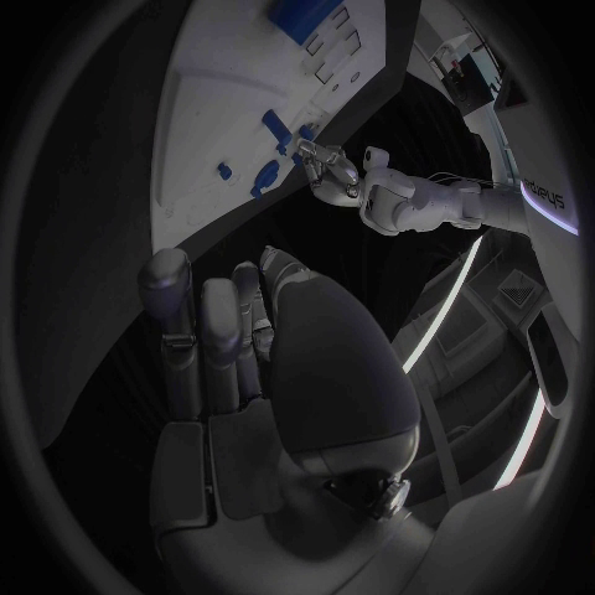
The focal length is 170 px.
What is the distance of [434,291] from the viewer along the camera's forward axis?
218.0 cm

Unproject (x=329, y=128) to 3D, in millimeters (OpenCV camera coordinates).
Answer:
(92, -345, 339)

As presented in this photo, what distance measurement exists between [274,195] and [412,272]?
1.065 metres

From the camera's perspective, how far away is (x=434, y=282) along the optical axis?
2222 mm

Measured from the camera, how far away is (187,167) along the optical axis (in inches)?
4.86

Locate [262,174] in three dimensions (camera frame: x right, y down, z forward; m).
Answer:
(-0.059, -0.189, 0.286)

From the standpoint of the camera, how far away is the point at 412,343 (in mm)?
1940

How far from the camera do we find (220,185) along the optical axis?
0.215 m

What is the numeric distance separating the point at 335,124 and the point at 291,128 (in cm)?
22.0

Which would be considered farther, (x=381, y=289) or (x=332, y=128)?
(x=381, y=289)

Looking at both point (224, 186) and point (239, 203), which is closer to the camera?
point (224, 186)

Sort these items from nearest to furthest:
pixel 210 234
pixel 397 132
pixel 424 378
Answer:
pixel 210 234 < pixel 397 132 < pixel 424 378

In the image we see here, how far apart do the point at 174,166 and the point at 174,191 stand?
0.090 feet

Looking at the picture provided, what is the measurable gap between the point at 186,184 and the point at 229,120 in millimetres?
68

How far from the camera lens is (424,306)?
213.8 centimetres

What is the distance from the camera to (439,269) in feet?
3.523

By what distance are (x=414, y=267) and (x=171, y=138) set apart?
135.0 centimetres

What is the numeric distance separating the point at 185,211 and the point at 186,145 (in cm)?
10.6

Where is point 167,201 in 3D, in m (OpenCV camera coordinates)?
(-0.128, -0.078, 0.132)

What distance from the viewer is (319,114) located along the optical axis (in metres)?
0.233

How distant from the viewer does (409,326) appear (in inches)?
82.92

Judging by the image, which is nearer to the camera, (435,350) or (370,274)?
(370,274)

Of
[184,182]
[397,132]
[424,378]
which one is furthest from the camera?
[424,378]
